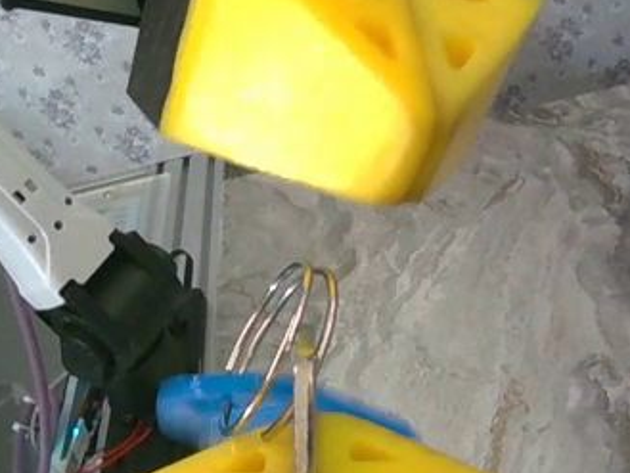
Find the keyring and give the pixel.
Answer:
(311, 270)

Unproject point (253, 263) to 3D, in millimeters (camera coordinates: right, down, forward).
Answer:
(-55, 23, 677)

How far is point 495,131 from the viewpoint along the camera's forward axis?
0.73m

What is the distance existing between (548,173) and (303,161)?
609mm

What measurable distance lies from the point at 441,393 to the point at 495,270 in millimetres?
119

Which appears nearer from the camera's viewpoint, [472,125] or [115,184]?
[472,125]

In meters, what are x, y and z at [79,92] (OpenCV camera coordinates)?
(-0.246, -0.150, 0.766)

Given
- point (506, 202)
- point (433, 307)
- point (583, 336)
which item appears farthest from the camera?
point (506, 202)

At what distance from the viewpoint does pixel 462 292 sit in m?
0.59

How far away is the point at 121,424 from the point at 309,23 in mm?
520

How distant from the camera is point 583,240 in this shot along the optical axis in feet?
1.97

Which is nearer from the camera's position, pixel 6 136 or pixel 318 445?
pixel 318 445

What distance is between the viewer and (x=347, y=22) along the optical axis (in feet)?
0.29

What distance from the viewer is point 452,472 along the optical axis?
0.08 m

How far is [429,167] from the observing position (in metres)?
0.09

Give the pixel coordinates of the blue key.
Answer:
(196, 405)

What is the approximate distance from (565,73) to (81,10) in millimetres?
721

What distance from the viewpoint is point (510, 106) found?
80.9cm

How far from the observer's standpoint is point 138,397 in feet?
1.77
